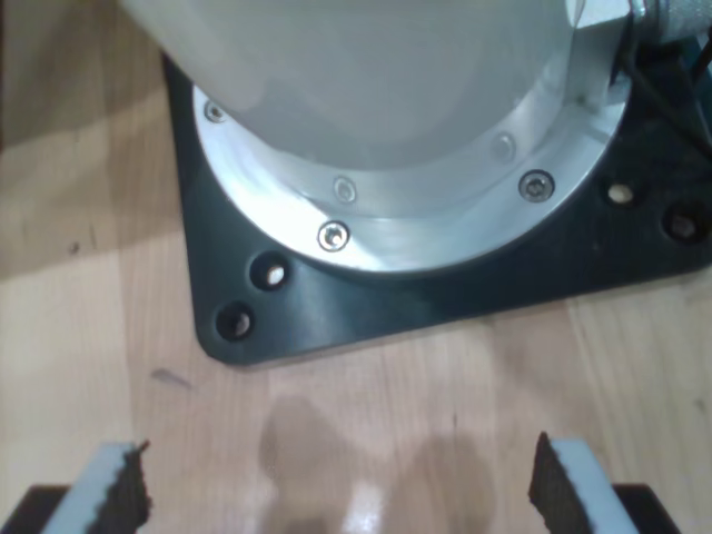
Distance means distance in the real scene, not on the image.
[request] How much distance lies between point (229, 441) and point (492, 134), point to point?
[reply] 10.9cm
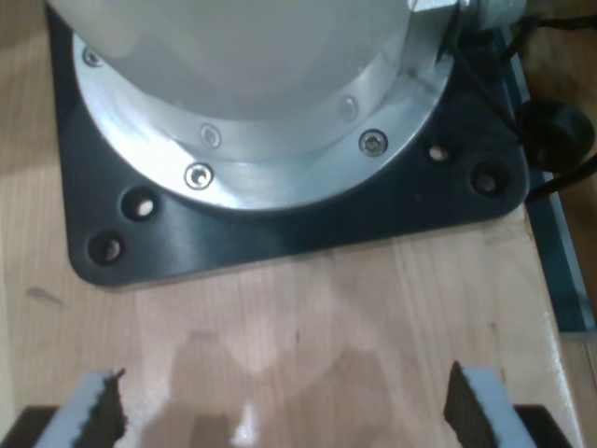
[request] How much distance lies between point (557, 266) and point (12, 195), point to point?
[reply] 66.0cm
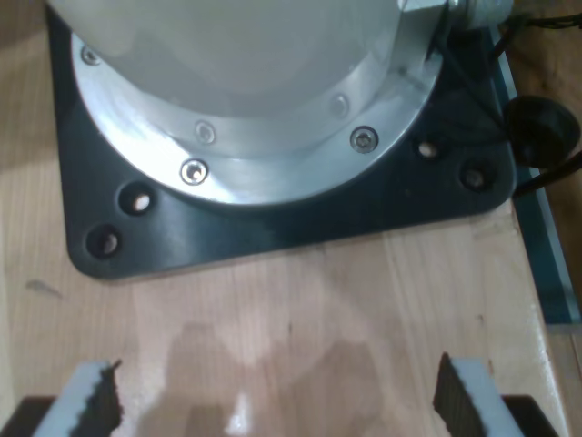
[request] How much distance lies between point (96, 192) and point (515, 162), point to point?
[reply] 13.7cm
